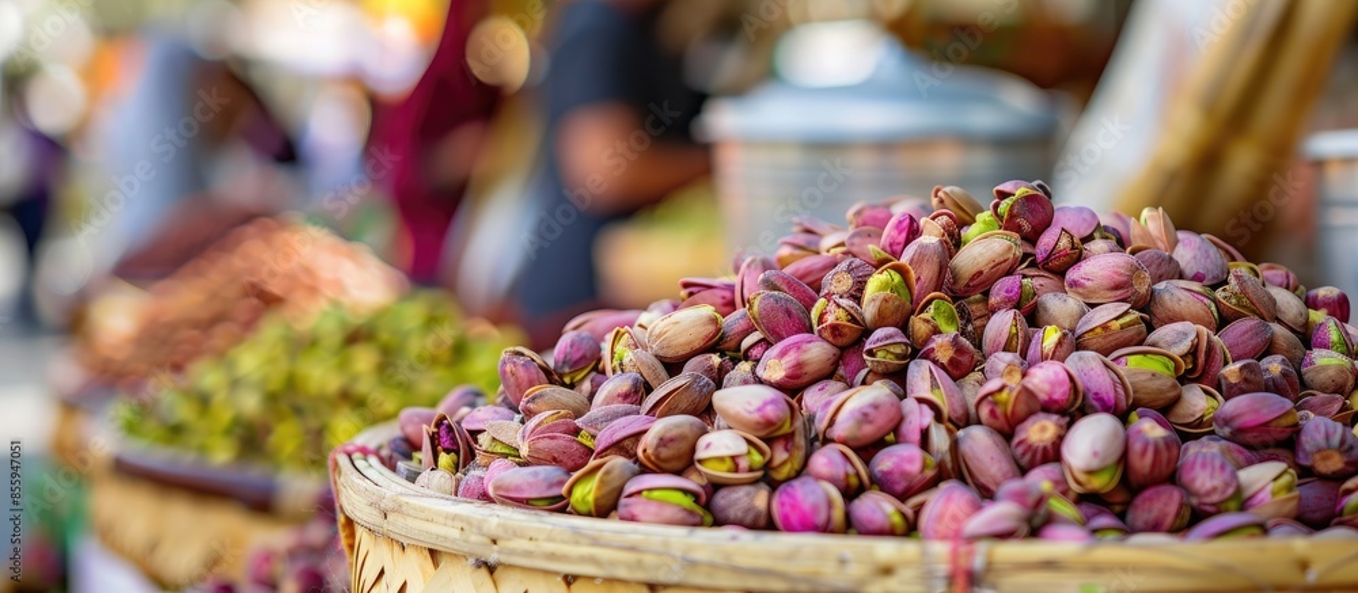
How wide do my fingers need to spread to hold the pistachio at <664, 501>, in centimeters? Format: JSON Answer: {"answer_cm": 1.2}
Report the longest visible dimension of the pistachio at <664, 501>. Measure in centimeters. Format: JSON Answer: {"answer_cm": 2.2}
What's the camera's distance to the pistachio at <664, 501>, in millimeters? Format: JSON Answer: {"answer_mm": 443}
